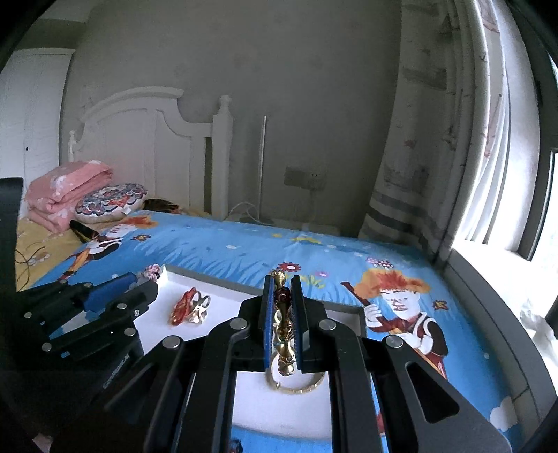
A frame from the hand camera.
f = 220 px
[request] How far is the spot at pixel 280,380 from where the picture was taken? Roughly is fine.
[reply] Roughly 181 mm.
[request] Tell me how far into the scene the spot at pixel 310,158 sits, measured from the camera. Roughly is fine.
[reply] It's about 907 mm away.
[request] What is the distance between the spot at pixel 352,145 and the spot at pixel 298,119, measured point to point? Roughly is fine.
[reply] They're about 260 mm apart.
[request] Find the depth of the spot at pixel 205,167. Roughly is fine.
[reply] Around 962 mm.
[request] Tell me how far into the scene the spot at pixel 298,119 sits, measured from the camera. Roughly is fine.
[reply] Estimated at 846 mm.
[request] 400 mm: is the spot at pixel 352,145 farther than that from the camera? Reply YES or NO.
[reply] YES
